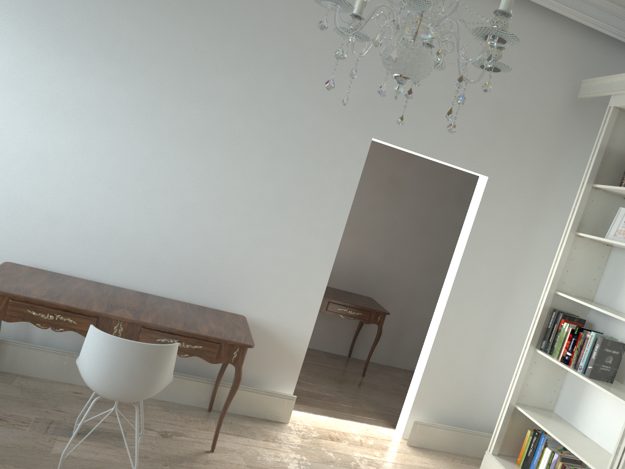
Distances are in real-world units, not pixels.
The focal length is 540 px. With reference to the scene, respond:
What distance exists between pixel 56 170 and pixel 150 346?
140cm

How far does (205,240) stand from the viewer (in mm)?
3450

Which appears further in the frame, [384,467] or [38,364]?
[384,467]

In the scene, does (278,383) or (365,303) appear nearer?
(278,383)

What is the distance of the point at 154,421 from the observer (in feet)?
10.5

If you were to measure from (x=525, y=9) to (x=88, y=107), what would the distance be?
2.91 metres

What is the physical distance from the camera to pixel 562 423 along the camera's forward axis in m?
3.56

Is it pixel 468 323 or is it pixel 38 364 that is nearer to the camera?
pixel 38 364

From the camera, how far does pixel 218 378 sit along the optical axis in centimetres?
347

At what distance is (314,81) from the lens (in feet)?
11.3

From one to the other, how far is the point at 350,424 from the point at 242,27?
2.82 metres

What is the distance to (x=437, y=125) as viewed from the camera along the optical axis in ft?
12.0

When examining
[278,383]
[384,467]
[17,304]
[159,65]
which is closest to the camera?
[17,304]

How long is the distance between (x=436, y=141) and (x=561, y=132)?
0.97 metres

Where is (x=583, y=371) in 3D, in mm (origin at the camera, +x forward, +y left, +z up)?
(3256, -1632, -824)

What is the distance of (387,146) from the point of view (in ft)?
17.4

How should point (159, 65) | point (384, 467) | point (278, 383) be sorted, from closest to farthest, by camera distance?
point (159, 65) < point (384, 467) < point (278, 383)

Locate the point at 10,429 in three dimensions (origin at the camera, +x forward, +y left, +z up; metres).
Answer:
(2.70, 1.51, -0.97)

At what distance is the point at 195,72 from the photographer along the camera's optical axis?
3271 millimetres

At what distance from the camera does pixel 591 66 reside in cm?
384

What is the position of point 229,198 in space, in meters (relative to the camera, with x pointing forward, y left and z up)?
(3.44, 0.53, 0.23)

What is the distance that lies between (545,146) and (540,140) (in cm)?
6

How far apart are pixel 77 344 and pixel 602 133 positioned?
360 cm
